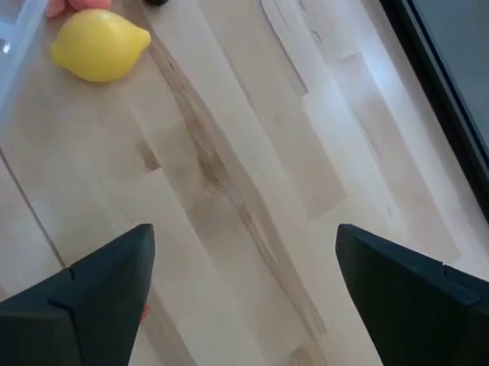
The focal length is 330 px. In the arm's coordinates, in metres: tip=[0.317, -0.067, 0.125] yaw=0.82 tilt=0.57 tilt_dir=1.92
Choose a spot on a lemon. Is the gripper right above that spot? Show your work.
Lemon: pixel (100, 46)
Where the gripper would land: (186, 234)
Offset right in the image ≈ -0.063 m
Offset up in the image ≈ 0.115 m
Image right, in the arm's axes = (cos(yaw), sin(yaw)) = (cos(0.82), sin(0.82)) = (0.682, 0.731)
Image up, in the arm's axes = (-sin(yaw), cos(yaw)) = (-0.731, 0.682)
Move = offset right × image right + offset up × image up = -0.063 × (0.682, 0.731) + 0.115 × (-0.731, 0.682) = (-0.127, 0.032) m
Target = tip + move = (0.317, -0.067) + (-0.127, 0.032) = (0.190, -0.035) m
Distance to move = √((-0.127)² + 0.032²) = 0.131 m
Lined up (within 0.02 m)? 0.131 ≥ 0.02, so no
